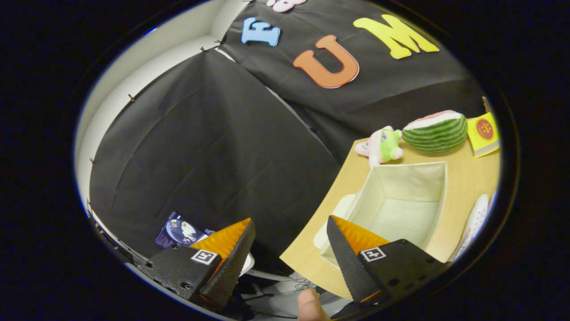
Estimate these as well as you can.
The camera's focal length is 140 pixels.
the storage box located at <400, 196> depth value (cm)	31.2
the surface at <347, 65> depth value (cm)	46.4
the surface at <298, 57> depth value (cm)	54.7
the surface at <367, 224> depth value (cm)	32.4
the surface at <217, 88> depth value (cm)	73.2
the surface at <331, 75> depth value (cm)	55.1
